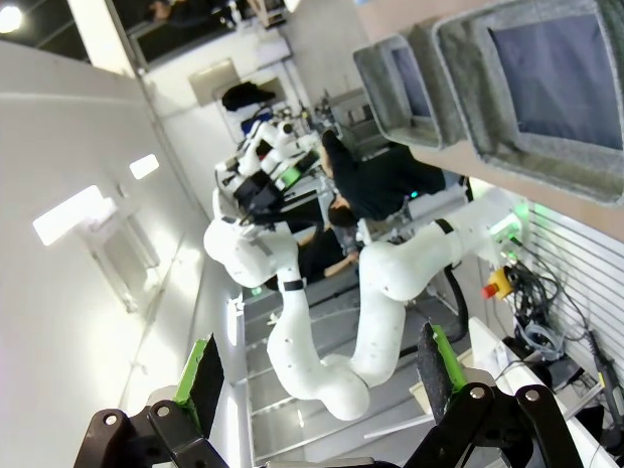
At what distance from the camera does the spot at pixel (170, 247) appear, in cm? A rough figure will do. 399
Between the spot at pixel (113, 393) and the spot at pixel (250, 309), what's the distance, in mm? 3502
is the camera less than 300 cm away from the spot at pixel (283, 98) No.
